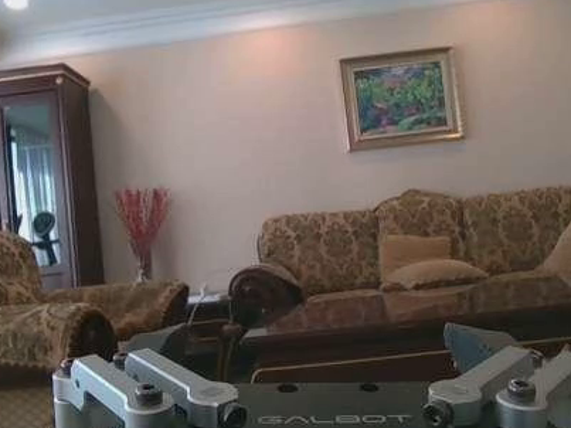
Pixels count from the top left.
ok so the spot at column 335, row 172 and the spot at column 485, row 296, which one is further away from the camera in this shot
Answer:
The spot at column 335, row 172.
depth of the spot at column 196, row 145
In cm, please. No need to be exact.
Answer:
386cm.
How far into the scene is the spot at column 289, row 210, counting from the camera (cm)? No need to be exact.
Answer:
379cm.
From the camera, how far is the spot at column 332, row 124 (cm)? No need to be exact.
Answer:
381cm.
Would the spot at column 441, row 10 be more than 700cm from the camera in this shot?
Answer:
No.
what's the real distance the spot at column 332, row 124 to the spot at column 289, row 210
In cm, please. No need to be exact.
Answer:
66cm.
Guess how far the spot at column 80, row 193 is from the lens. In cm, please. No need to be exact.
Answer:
361cm.
